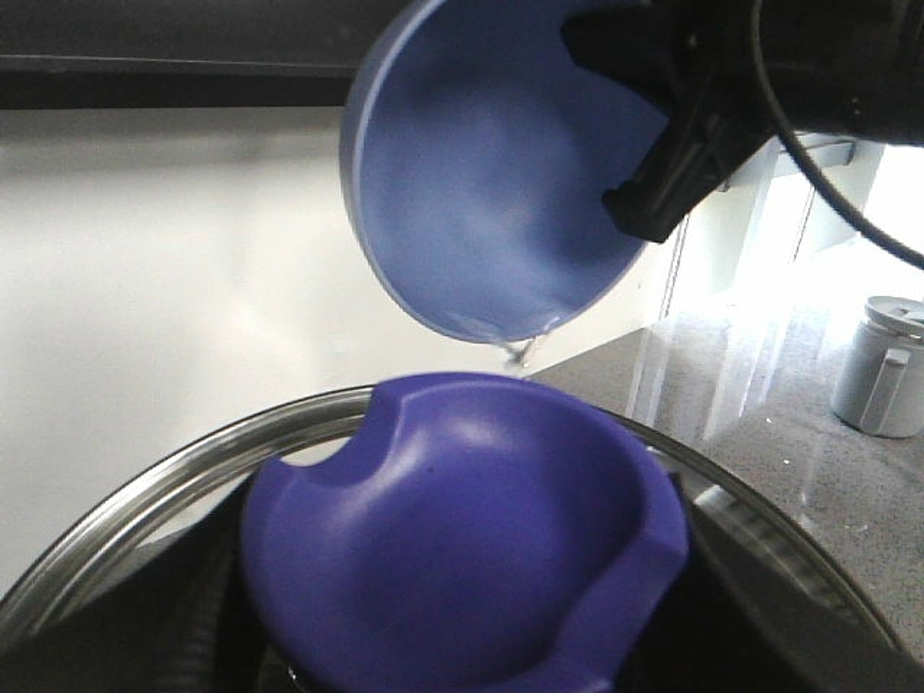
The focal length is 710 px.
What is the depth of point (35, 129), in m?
0.36
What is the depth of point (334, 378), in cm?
57.6
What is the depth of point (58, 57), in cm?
30.7
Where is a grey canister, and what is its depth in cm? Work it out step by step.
Pixel: (877, 396)
Edge pixels: (877, 296), (877, 435)
Apparent size = 435 - 296 = 139 px
Actual size ≈ 14.3 cm
Depth = focal length * actual size / apparent size = 710 * 14.3 / 139 = 73.0 cm
